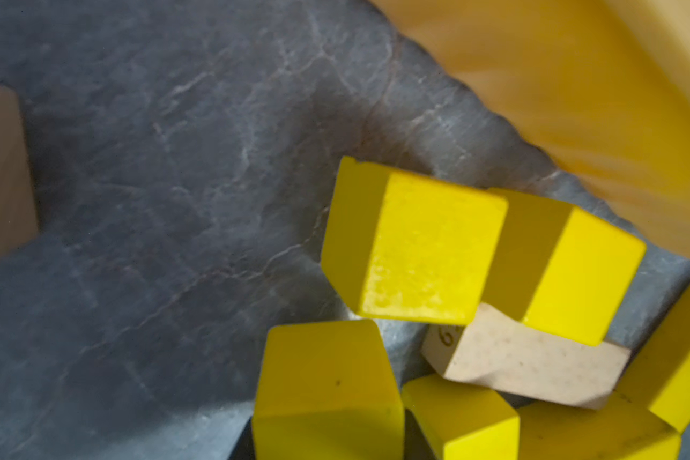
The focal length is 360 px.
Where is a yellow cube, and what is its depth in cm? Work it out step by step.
Location: (323, 386)
Endpoints: (252, 431), (403, 418)
Size in pixels = √((403 - 252)² + (431 - 418)²) = 152 px
Physical size ≈ 3.0 cm
Distance = focal length × physical size / size in pixels = 360 × 3.0 / 152 = 7.1 cm
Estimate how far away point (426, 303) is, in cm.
7.9
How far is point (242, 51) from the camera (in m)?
0.084
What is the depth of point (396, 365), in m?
0.120
